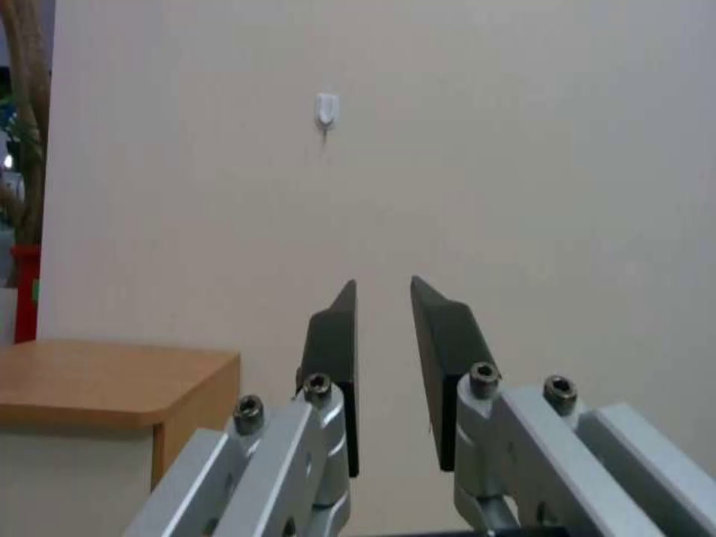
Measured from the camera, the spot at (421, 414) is thirty-one inches away.
